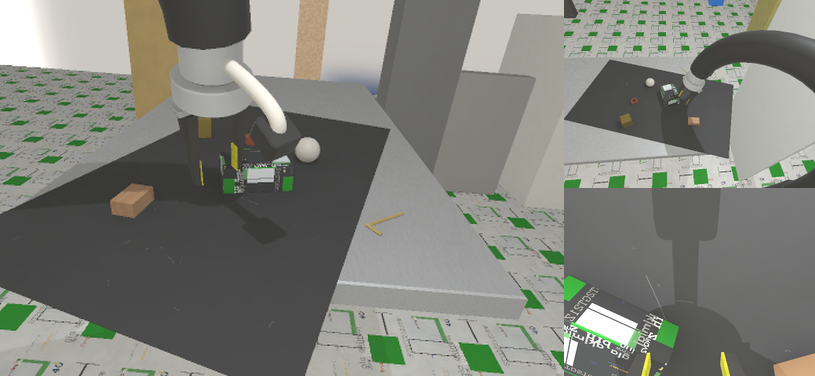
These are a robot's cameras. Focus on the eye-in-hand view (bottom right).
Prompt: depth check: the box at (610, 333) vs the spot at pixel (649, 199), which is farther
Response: the box at (610, 333)

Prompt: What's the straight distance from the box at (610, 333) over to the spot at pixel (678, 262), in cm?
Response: 6.5 cm

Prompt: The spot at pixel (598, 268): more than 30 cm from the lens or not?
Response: no

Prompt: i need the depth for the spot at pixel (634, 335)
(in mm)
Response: 145 mm

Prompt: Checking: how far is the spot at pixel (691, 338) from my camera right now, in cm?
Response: 17.5 cm

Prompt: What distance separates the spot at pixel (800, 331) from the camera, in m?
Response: 0.150 m

